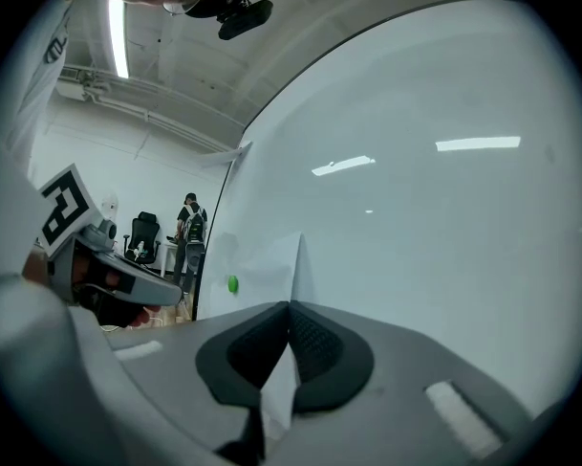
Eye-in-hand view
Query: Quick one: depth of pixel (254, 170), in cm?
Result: Pixel (254, 170) sits about 28.3 centimetres away.
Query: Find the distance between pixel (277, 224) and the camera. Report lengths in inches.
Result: Roughly 6.9 inches from the viewpoint.
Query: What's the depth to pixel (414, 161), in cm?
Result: 7.2 centimetres, roughly.
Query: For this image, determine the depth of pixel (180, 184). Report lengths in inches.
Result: Pixel (180, 184) sits about 86.2 inches away.
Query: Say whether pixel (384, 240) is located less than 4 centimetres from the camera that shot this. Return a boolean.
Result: false
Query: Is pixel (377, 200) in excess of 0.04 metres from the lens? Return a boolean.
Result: true
